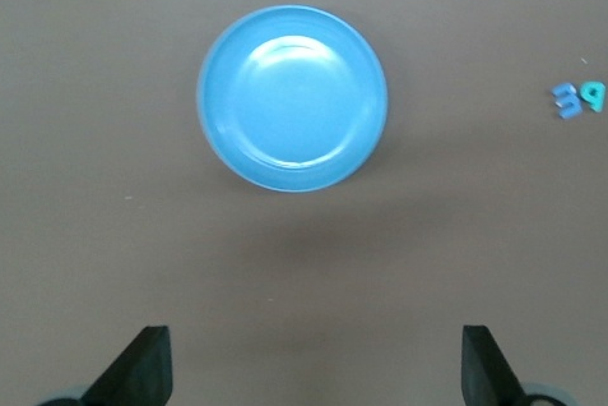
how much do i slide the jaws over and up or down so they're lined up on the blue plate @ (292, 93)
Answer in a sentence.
Go 5.2 centimetres left and 9.0 centimetres up.
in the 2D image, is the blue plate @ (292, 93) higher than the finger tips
Yes.
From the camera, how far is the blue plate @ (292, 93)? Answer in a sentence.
It's 53.7 centimetres away.
